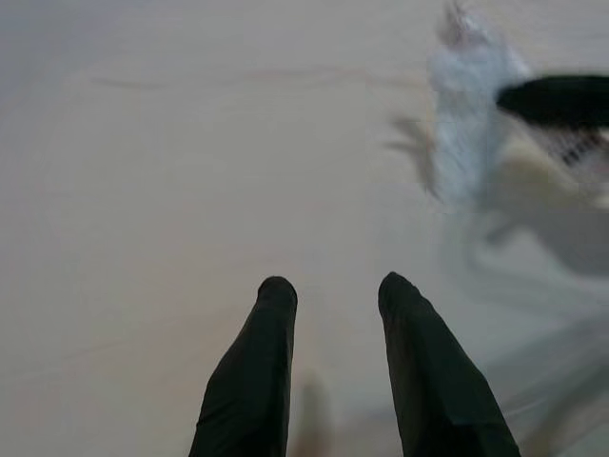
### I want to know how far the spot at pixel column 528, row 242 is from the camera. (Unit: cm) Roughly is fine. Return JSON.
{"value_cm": 23}

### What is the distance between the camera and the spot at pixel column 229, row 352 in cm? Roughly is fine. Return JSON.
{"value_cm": 7}

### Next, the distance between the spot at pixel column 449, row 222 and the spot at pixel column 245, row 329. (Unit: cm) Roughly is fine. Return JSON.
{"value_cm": 20}

